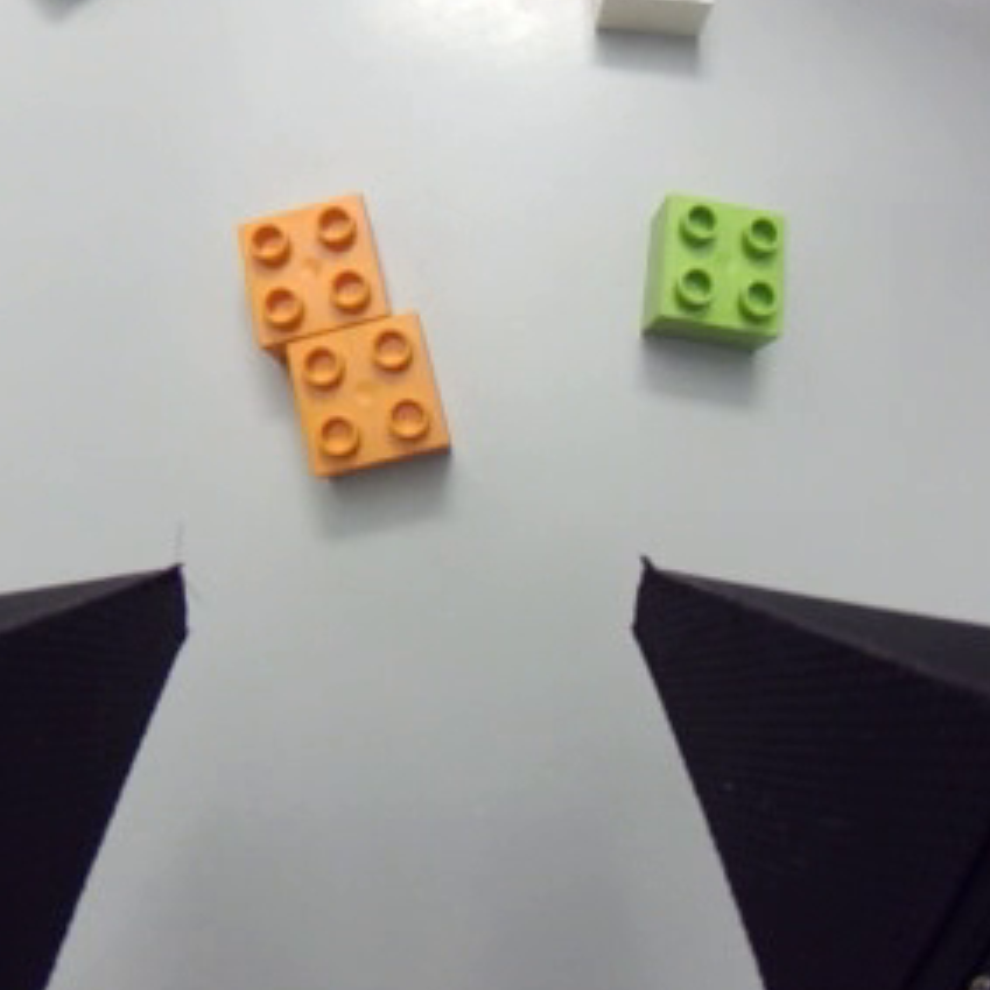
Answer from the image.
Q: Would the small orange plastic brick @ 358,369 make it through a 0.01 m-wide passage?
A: nope
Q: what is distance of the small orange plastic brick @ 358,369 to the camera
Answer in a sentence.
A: The distance from the camera to the small orange plastic brick @ 358,369 is 0.178 m.
